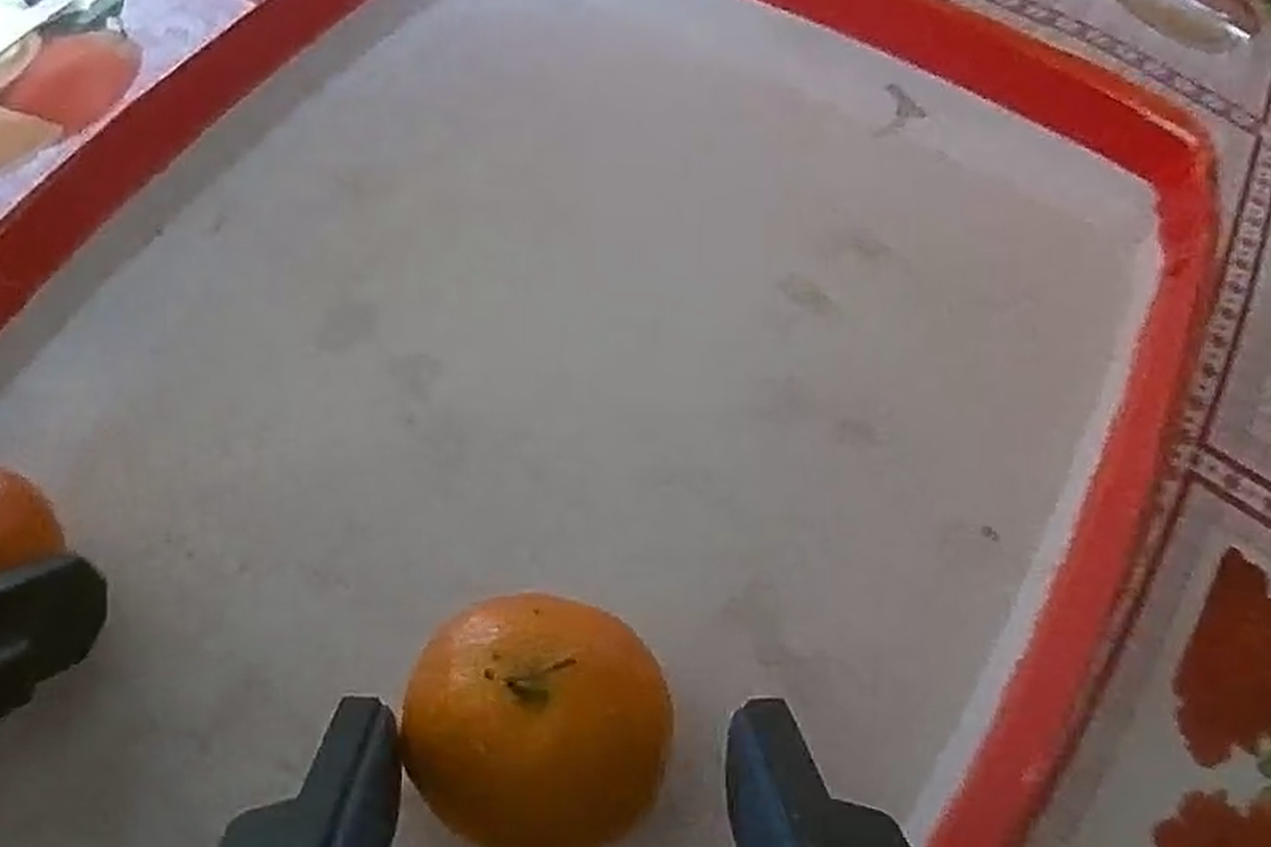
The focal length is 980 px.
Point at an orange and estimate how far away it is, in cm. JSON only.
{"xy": [536, 721], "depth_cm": 11.5}
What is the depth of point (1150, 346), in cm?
14.8
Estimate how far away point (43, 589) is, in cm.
13.3
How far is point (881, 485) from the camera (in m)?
0.16
